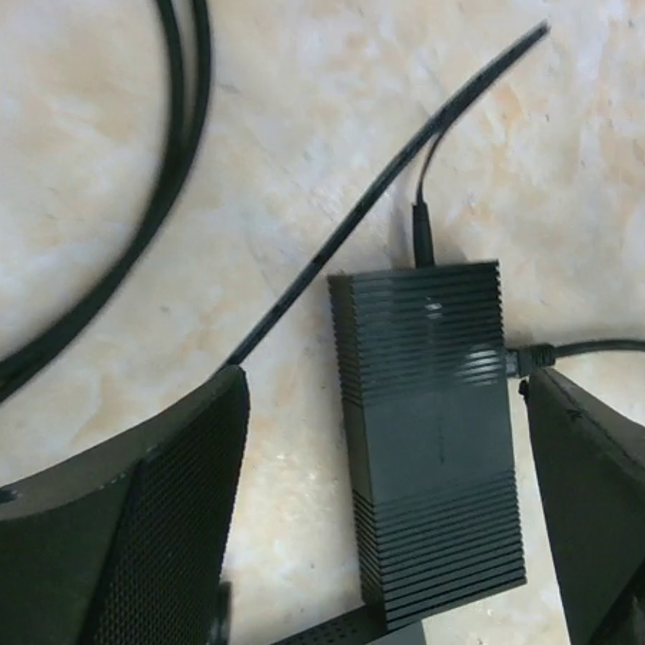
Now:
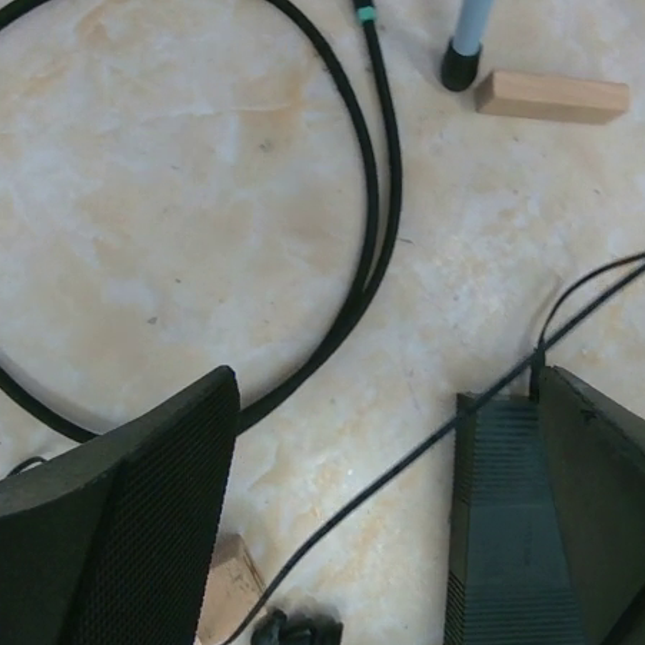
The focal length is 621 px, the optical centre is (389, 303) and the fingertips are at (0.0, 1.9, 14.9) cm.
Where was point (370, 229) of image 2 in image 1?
[175, 76]
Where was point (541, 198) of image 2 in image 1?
[394, 18]
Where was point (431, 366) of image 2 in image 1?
[288, 246]
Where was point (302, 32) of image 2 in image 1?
out of view
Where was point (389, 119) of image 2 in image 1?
out of view
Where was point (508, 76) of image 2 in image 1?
out of view
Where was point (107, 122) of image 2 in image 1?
out of view
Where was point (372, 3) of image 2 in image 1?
out of view
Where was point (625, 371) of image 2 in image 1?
[522, 221]
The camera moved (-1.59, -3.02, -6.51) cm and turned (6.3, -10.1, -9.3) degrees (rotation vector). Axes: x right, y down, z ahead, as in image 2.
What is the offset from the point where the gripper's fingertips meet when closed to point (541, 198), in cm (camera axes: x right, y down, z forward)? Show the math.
Same point in image 1: (394, 18)
Lens distortion: small
With the camera's turn undone = (394, 18) rotated by (-6.3, 10.1, 9.3) degrees = (542, 105)
Parallax in y = 105 - 198 = -93 px
Pixels from centre = 105 - 303 = -198 px
Depth = (focal length * move down - pixels from centre * move ahead) / parallax = (621 * (-3.02) - (-198) * (-6.51)) / (-93) = (-1875.42 - 1288.98) / (-93) = -3164.4 / (-93) = 34.0 cm
Right of the camera = (x - centre x) * depth / focal length = (541 - 389) * 34.0 / 621 = 8.3 cm
Down from the camera = (y - centre y) * depth / focal length = (198 - 303) * 34.0 / 621 = -5.7 cm
Offset = (right, down, depth) - fingertips = (8.3, -5.7, 34.0) - (0.0, 1.9, 14.9) = (8.3, -7.6, 19.1) cm
Would the fingertips close on that exact spot? no
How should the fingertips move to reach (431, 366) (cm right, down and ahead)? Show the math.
Same point in image 1: (288, 246)
Lens distortion: small
With the camera's turn undone = (288, 246) rotated by (-6.3, 10.1, 9.3) degrees = (403, 308)
Parallax in y = 308 - 366 = -58 px
Pixels from centre = 308 - 303 = 5 px
Depth = (focal length * move down - pixels from centre * move ahead) / parallax = (621 * (-3.02) - 5 * (-6.51)) / (-58) = (-1875.42 - (-32.55)) / (-58) = -1842.87 / (-58) = 31.8 cm
Right of the camera = (x - centre x) * depth / focal length = (431 - 389) * 31.8 / 621 = 2.2 cm
Down from the camera = (y - centre y) * depth / focal length = (366 - 303) * 31.8 / 621 = 3.2 cm
Offset = (right, down, depth) - fingertips = (2.2, 3.2, 31.8) - (0.0, 1.9, 14.9) = (2.2, 1.3, 16.9) cm
Would the fingertips close on that exact spot? no
